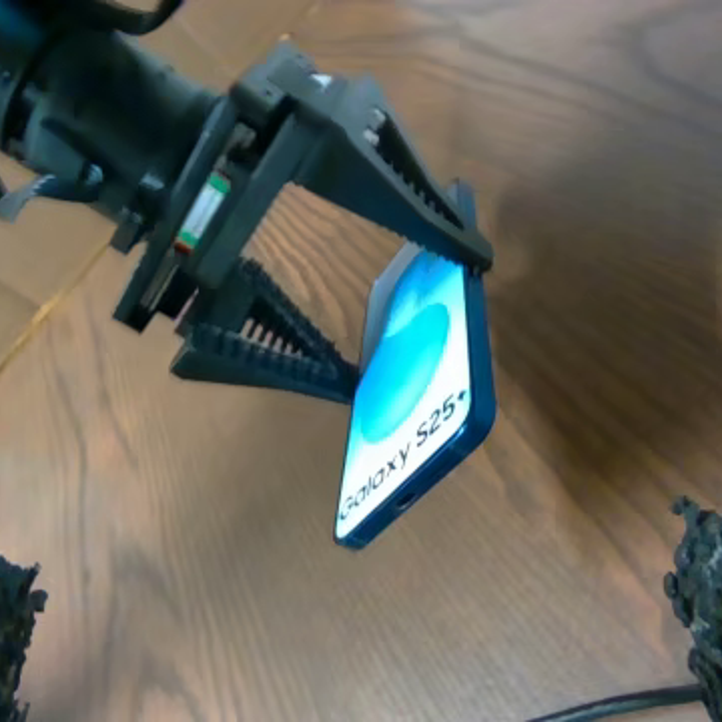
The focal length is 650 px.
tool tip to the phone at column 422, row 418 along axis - 9.7 centimetres
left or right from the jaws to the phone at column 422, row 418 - Right
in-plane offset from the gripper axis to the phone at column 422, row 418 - 2.8 centimetres to the right, 2.5 centimetres down
